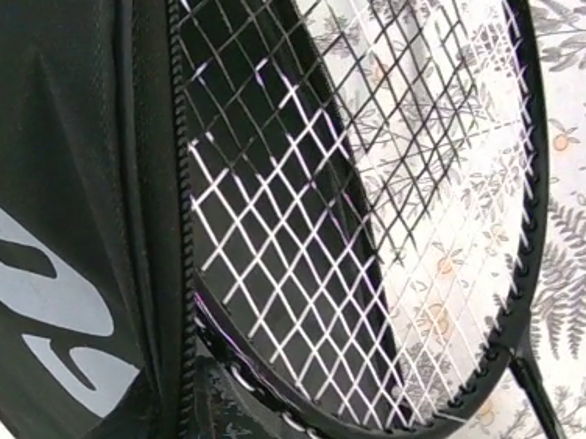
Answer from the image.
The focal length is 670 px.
farther target (pixel (585, 326), pixel (387, 2)): pixel (585, 326)
pixel (452, 343)–pixel (446, 295) distance (millimeters): 25
distance camera to pixel (452, 343) (millimeters): 343
pixel (446, 295) camera depth (millimeters): 339
distance camera to pixel (468, 181) (millimeters): 340
